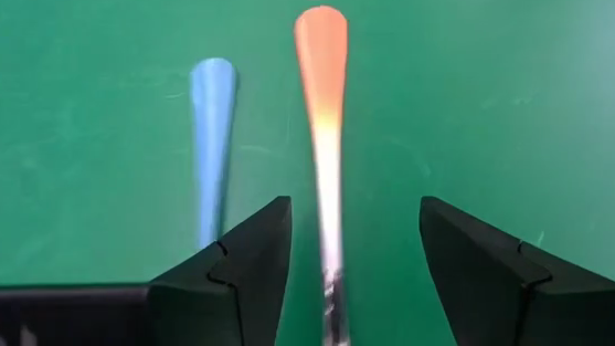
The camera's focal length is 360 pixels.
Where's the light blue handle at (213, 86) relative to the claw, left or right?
Left
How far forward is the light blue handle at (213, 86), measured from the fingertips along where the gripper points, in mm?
Approx. 49 millimeters
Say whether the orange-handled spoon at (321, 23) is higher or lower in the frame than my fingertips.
Higher
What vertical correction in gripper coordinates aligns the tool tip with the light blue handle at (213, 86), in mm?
Up 30 millimeters
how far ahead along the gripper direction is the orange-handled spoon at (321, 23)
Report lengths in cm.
Approx. 7.1 centimeters
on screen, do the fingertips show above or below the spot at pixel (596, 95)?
Below
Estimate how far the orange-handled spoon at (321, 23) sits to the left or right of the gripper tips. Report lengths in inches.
Left 0.4 inches
